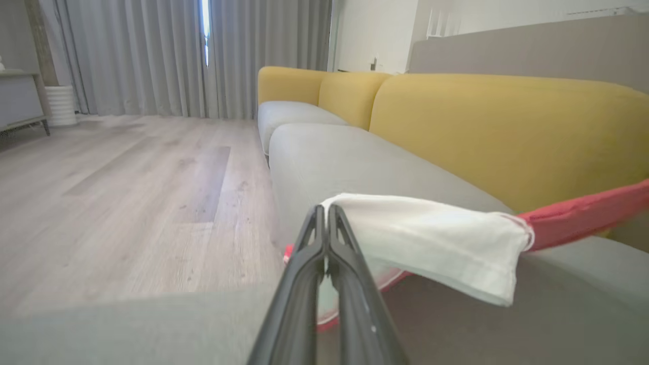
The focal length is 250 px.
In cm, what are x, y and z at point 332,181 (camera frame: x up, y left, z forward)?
(3.1, -2.1, 64.7)

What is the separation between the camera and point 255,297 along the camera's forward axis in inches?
11.00

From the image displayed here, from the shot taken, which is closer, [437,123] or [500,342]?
[500,342]

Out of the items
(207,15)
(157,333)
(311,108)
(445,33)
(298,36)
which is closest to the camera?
(157,333)

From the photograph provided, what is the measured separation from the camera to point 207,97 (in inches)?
120.21

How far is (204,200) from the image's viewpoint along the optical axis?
3.924 ft

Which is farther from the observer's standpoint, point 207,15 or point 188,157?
point 207,15

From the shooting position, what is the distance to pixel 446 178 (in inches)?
29.34

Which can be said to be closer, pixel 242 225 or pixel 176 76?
pixel 242 225

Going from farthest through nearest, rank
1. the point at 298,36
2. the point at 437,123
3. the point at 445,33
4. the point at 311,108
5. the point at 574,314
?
the point at 298,36 > the point at 311,108 > the point at 445,33 > the point at 437,123 > the point at 574,314

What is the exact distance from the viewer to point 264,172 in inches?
63.18

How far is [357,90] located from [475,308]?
1.612m

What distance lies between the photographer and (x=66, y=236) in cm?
85.3

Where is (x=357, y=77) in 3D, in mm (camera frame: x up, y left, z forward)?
(798, -230, 1704)

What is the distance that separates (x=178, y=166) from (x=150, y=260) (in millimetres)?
925

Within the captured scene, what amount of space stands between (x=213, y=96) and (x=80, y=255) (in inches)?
108.30

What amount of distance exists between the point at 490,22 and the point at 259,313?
179.6 cm

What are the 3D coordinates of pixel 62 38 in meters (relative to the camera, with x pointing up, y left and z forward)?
(1.635, 2.771, 2.420)

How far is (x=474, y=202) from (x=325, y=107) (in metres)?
1.930

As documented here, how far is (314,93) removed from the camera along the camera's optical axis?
249.2 centimetres

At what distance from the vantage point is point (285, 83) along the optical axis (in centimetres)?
241.4

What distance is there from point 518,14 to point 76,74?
3.977m

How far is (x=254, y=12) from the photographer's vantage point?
2.823m
